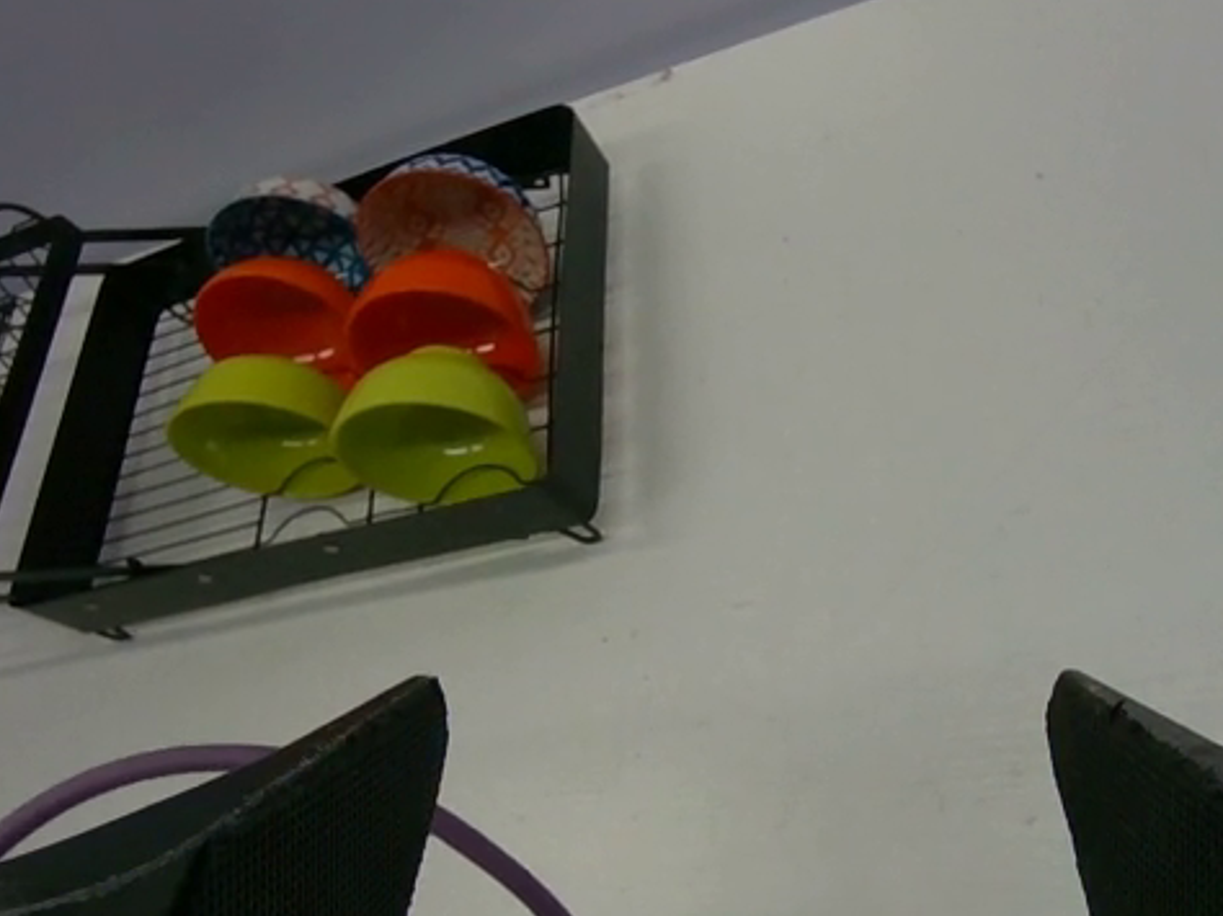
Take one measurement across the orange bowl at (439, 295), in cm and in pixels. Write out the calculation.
True size ≈ 9.4 cm
Edges: (356, 301), (529, 329)
Size in the image = √((529 - 356)² + (329 - 301)²) = 175 px
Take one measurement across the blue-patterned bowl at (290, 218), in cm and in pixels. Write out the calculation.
True size ≈ 8.8 cm
Edges: (214, 217), (354, 238)
Size in the image = √((354 - 214)² + (238 - 217)²) = 142 px
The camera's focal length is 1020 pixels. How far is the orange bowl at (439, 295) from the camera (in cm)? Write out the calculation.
Depth = focal length · true size / size in the image = 1020 · 9.4 / 175 = 54.8 cm
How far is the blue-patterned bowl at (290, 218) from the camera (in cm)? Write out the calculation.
Depth = focal length · true size / size in the image = 1020 · 8.8 / 142 = 63.2 cm
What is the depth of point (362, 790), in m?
0.118
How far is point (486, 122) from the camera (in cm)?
78.7
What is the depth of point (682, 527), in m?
0.564
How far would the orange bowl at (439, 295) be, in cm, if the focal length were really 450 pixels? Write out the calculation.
Depth = focal length · true size / size in the image = 450 · 9.4 / 175 = 24.2 cm
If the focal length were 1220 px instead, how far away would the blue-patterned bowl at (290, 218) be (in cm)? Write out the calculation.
Depth = focal length · true size / size in the image = 1220 · 8.8 / 142 = 75.6 cm
